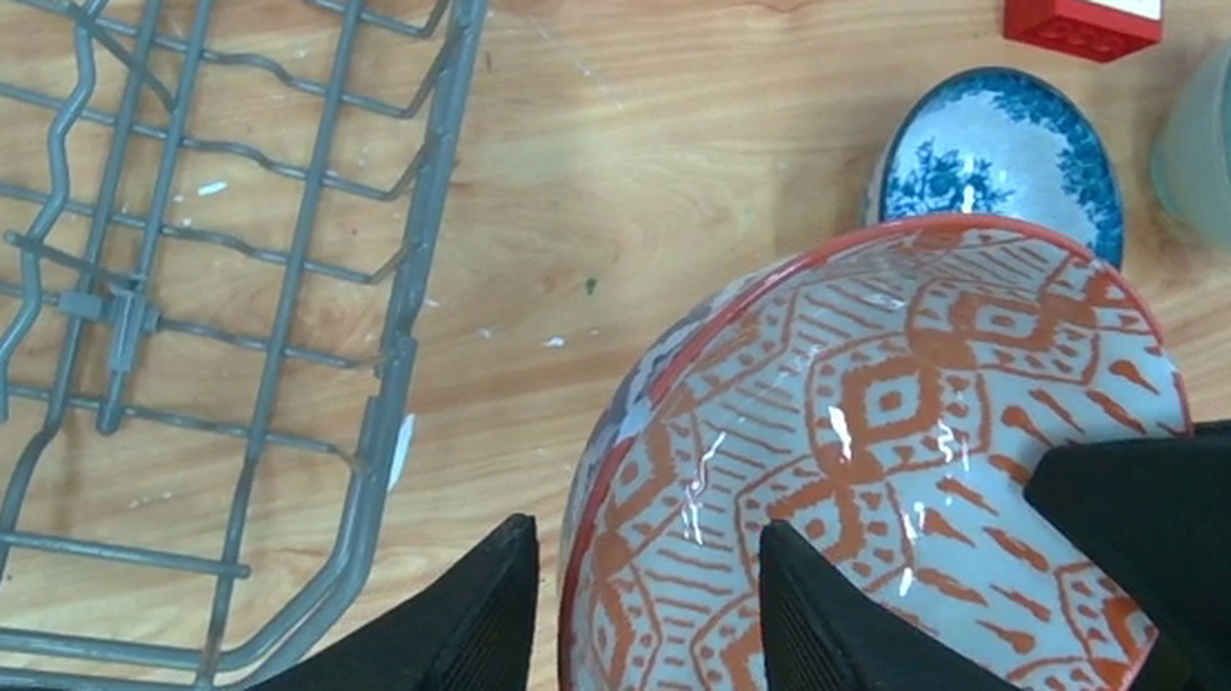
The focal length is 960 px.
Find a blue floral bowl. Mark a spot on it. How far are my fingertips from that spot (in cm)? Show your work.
Where the fingertips would meet: at (643, 541), depth ~ 14.9 cm
Blue floral bowl: at (994, 154), depth ~ 40.0 cm
Ahead = object depth - fingertip depth = 40.0 - 14.9 = 25.1 cm
Right of the fingertips ~ 14.6 cm
Down from the fingertips ~ -13.0 cm
Total distance = sqrt(ahead**2 + right**2 + down**2) = sqrt(25.1**2 + 14.6**2 + (-13.0)**2) = 31.8 cm
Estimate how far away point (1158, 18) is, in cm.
42.4
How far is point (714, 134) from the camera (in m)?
0.38
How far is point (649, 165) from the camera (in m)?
0.37
